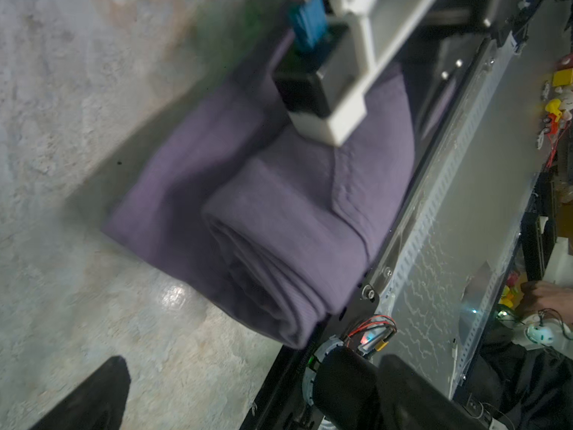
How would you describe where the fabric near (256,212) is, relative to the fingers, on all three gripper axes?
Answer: right: 1mm, up: 33mm, forward: 54mm
